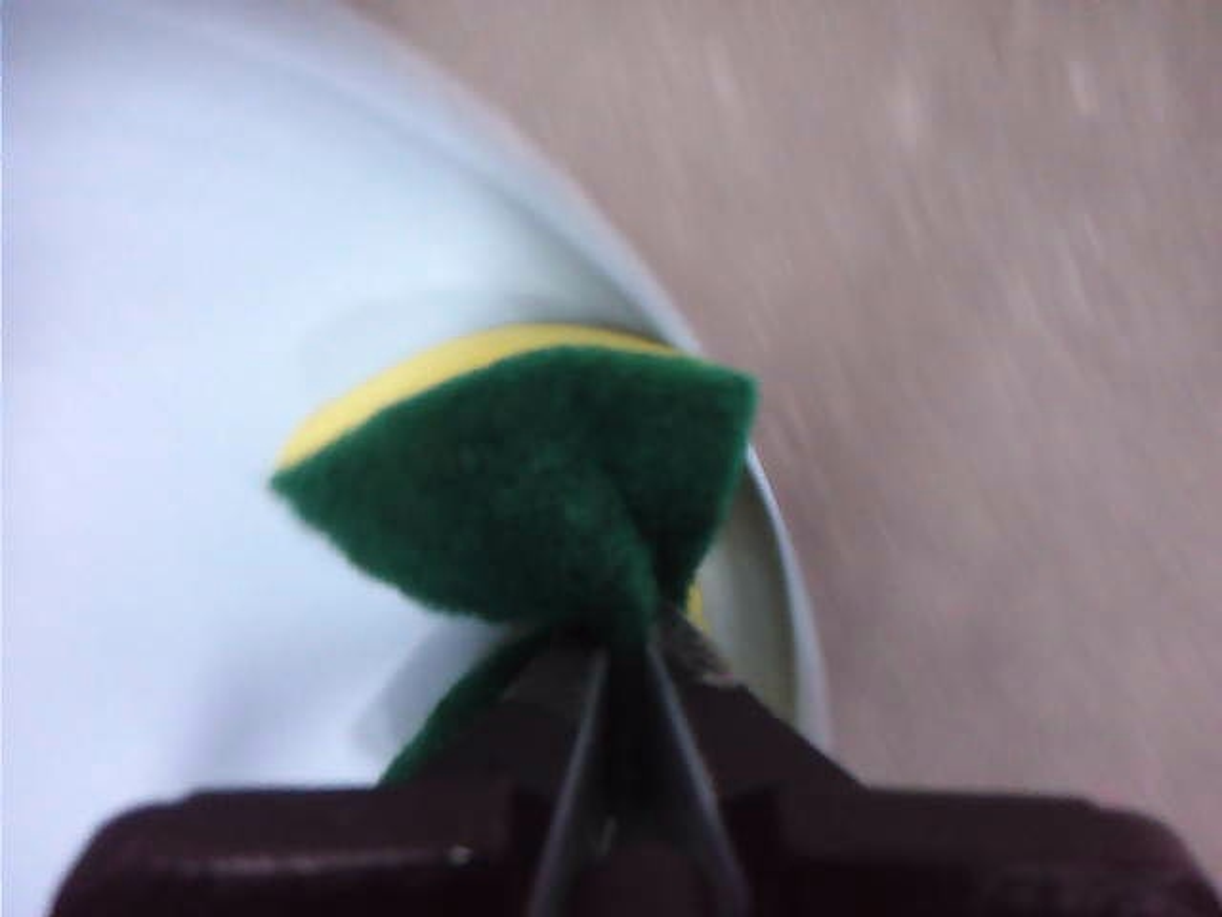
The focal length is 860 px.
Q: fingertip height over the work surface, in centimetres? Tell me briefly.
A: The tips are 12.8 centimeters up.
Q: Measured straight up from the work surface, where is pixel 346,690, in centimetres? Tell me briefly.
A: Its height is 1.6 centimeters.
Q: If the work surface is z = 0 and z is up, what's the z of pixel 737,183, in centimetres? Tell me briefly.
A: Its height is 0.0 centimeters.
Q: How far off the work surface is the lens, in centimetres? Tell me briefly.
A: It's 26.0 centimeters up.
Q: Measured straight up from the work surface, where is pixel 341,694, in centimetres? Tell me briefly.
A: Its height is 1.6 centimeters.
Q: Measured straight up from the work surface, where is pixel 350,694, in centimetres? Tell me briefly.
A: Its height is 1.6 centimeters.
